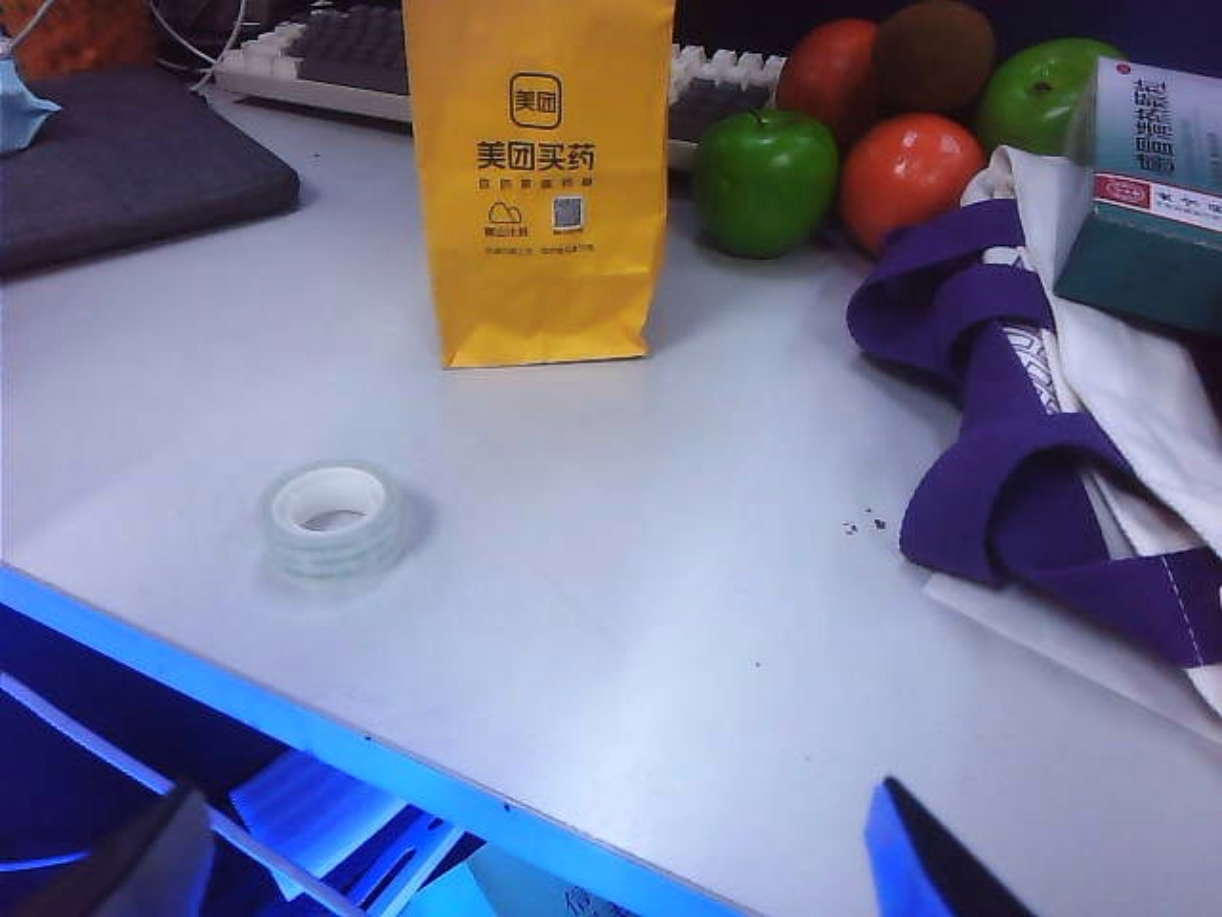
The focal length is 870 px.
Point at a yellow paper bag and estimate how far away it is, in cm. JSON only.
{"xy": [539, 172], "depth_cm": 34.2}
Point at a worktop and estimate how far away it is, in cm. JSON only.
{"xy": [726, 631], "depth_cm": 27.8}
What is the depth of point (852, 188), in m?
0.473
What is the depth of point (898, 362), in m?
0.385
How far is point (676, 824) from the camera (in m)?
0.226
